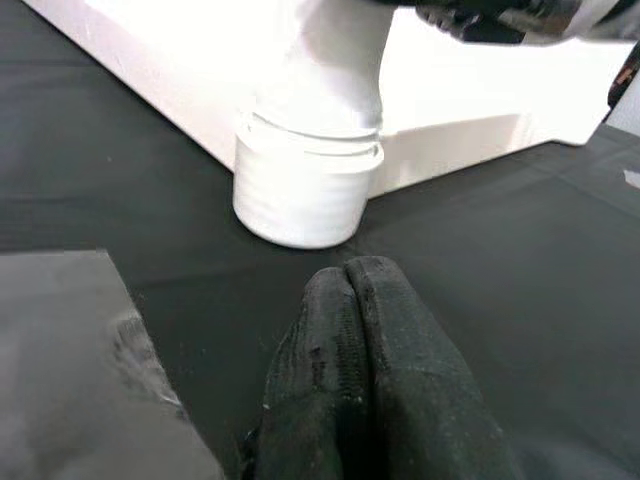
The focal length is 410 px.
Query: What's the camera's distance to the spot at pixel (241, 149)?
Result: It's roughly 14.9 cm from the lens.
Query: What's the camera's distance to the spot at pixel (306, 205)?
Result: It's roughly 15.1 cm from the lens.
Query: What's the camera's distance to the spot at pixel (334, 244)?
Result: It's roughly 15.1 cm from the lens.
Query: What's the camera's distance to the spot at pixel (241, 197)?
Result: It's roughly 16.3 cm from the lens.
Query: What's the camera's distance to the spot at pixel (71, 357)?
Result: It's roughly 8.7 cm from the lens.
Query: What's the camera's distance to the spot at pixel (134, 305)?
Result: It's roughly 10.9 cm from the lens.
